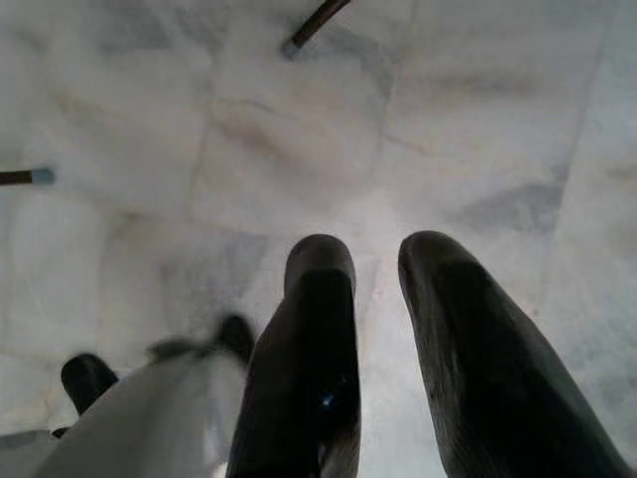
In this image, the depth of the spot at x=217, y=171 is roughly 62.8 centimetres.
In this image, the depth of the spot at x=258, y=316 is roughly 62.9 centimetres.
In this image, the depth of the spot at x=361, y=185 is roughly 64.1 centimetres.
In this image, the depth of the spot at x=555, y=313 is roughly 65.6 centimetres.
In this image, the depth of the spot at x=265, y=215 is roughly 63.2 centimetres.
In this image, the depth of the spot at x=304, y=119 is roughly 63.4 centimetres.
